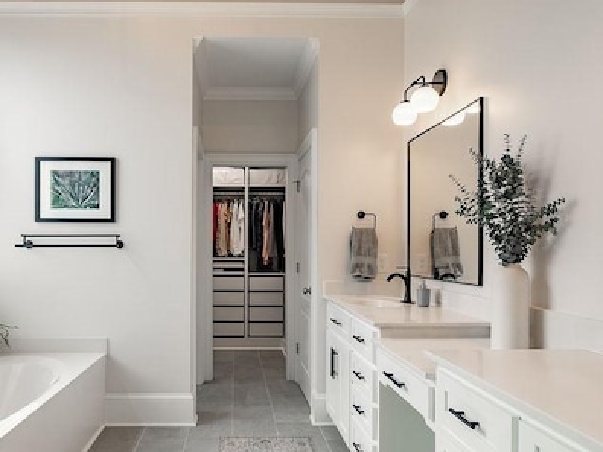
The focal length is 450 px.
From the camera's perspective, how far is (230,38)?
3225mm

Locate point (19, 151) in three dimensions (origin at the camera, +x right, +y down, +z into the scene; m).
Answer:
(-2.00, -0.53, 2.94)

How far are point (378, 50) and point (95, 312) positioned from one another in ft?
9.01

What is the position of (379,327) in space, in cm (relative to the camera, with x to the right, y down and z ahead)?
(34, 47, 214)

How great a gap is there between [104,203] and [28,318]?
991mm

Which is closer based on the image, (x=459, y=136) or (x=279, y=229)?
(x=459, y=136)

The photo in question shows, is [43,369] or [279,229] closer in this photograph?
[43,369]

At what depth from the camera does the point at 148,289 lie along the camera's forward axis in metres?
3.08

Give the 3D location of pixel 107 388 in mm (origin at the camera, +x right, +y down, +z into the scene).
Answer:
(-1383, 1160, 2989)

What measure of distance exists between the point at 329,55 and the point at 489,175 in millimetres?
1799

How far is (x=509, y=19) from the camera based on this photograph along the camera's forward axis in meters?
2.19

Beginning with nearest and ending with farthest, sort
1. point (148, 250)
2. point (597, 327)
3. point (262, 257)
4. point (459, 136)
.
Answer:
1. point (597, 327)
2. point (459, 136)
3. point (148, 250)
4. point (262, 257)

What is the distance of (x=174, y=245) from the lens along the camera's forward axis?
10.2 ft

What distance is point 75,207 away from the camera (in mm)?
2979

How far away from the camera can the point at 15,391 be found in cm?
265

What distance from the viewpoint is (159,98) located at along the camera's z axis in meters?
3.12

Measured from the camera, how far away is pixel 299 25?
10.8ft

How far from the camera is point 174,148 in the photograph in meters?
3.13

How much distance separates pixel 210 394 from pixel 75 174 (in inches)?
83.2

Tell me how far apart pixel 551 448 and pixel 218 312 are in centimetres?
469

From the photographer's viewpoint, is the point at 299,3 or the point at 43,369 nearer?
the point at 43,369

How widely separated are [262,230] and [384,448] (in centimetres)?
365

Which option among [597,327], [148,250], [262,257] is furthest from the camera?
[262,257]
